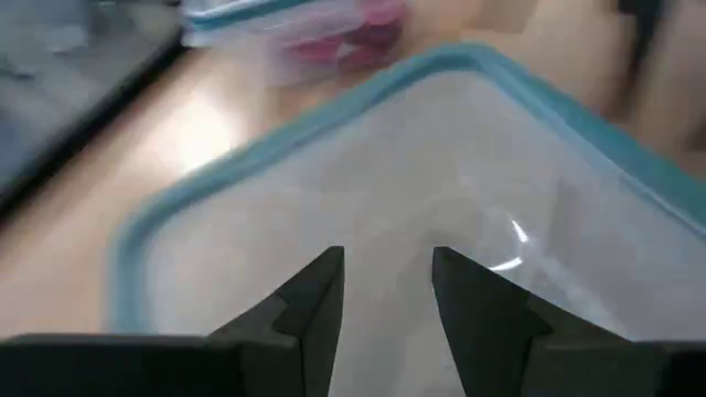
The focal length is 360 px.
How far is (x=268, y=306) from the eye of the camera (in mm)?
68

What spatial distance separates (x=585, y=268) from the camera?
169mm

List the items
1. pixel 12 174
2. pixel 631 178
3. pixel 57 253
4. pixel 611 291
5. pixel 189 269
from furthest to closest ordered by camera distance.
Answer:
pixel 12 174 > pixel 57 253 > pixel 189 269 > pixel 631 178 > pixel 611 291

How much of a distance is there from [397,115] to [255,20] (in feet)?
0.406

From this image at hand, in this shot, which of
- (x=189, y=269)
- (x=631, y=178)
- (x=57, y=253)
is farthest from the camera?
(x=57, y=253)

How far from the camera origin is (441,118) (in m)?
0.243

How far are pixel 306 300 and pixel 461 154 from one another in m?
0.177

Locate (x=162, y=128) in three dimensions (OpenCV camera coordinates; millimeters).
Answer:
(-168, -64, 308)

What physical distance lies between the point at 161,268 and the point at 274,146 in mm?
111

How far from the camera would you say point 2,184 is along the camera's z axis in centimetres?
29.0

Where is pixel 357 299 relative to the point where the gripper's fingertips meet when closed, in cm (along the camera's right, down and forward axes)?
(-0.9, 3.2, 7.7)

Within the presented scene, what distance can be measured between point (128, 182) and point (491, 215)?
26.8 centimetres

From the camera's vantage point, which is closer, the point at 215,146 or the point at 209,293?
the point at 209,293

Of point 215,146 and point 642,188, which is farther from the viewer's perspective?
point 215,146

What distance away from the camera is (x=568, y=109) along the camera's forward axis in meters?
0.220

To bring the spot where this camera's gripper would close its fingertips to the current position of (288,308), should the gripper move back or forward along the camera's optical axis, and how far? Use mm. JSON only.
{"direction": "back", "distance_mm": 42}

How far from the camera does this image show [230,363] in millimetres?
35

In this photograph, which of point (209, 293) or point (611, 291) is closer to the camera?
point (611, 291)

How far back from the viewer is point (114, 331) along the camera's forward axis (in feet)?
0.681

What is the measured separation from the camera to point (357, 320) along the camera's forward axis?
18.0 centimetres

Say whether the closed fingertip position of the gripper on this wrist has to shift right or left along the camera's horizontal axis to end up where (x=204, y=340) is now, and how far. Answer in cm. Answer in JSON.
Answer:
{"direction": "left", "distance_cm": 2.5}

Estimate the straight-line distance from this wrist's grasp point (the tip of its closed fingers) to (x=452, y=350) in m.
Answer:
0.030

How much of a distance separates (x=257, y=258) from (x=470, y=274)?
15.6 centimetres

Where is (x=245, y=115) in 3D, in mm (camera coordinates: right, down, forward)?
(-91, -72, 294)

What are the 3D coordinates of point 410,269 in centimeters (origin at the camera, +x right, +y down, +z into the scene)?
(2.9, 3.6, 18.9)

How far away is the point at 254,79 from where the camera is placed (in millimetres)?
318
